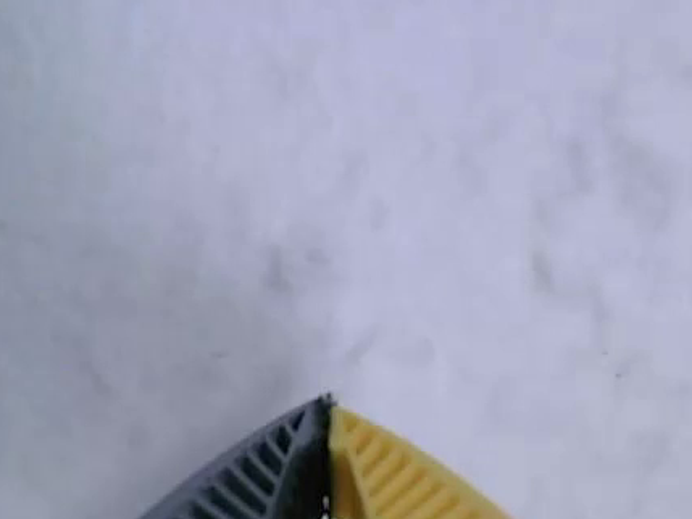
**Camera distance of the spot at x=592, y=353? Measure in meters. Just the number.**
0.137

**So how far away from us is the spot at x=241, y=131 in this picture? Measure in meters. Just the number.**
0.144

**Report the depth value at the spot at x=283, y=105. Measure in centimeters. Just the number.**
14.4

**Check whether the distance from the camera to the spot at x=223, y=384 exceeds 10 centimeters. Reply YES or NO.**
YES

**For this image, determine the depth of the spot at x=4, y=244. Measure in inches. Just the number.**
5.8

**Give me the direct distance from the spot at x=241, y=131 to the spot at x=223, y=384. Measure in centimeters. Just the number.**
4.9

